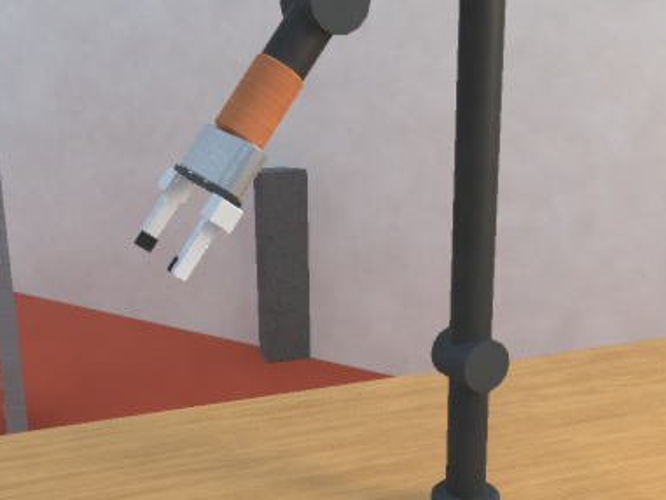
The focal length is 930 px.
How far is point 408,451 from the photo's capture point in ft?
4.068

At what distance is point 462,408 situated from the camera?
1.014 m

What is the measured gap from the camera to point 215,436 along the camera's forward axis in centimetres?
129.3

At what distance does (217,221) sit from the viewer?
2.591ft

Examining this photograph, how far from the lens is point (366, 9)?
83.6 cm

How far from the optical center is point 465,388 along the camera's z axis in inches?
39.69

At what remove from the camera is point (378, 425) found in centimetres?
132.6

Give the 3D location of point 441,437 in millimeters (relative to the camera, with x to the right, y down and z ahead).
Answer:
(150, 259, 1284)

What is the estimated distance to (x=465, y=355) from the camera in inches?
38.77

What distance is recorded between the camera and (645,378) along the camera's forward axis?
4.936ft
